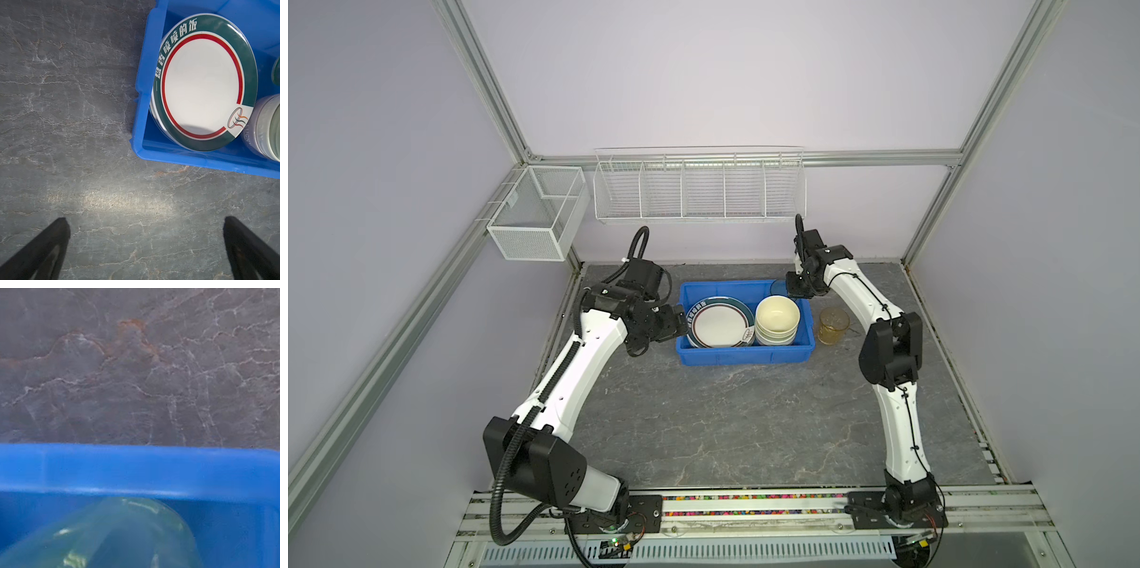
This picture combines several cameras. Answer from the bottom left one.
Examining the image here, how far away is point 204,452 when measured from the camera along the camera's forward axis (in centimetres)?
8.7

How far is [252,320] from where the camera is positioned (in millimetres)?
180

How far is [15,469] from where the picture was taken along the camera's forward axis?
102 millimetres

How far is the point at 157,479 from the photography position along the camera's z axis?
0.294 ft

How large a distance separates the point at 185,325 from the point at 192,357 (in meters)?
0.016

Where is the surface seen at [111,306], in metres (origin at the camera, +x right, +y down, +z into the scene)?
(-0.012, -0.058, 0.205)

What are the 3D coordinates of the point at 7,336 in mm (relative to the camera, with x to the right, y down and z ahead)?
(-68, -44, 224)

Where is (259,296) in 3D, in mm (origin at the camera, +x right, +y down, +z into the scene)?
(61, -61, 180)

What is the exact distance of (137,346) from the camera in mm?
199

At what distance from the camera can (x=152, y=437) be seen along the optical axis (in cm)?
19.3

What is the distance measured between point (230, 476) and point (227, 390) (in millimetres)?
104

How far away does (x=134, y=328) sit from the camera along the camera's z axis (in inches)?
7.88

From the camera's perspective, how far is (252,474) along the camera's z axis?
0.082m

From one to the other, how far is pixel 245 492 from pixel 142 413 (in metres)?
0.117

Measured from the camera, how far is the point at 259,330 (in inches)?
7.02
